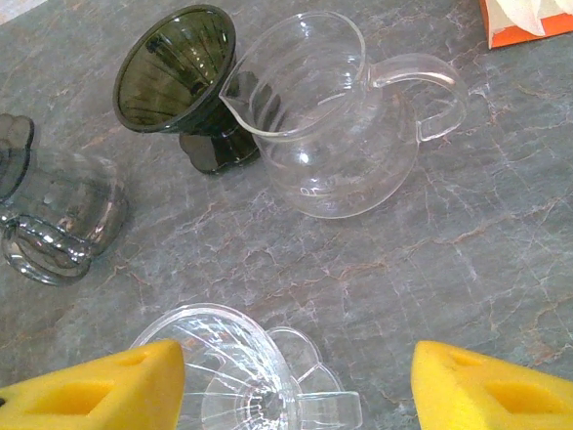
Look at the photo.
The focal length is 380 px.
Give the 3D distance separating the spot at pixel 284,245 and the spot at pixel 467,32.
About 20.3 cm apart.

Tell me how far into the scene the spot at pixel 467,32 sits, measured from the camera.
The spot at pixel 467,32 sits about 27.1 cm away.

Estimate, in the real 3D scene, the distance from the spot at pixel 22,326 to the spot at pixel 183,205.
Close to 20.2 cm.

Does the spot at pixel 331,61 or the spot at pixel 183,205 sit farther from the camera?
The spot at pixel 183,205 is the farther one.

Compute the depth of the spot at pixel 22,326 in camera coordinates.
Estimated at 36.8 cm.

